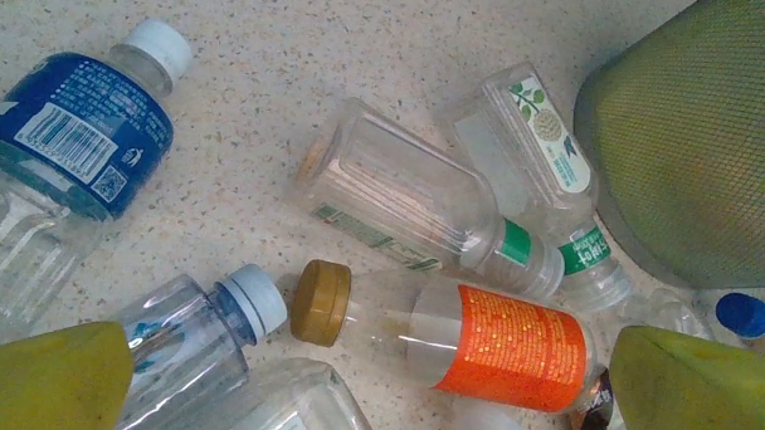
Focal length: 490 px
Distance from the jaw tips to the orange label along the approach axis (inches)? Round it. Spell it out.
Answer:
four inches
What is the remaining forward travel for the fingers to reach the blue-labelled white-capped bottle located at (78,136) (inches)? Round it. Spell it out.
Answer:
four inches
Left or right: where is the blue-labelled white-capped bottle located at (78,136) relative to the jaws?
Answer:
left
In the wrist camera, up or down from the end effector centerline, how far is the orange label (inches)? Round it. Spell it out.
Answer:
down: five inches
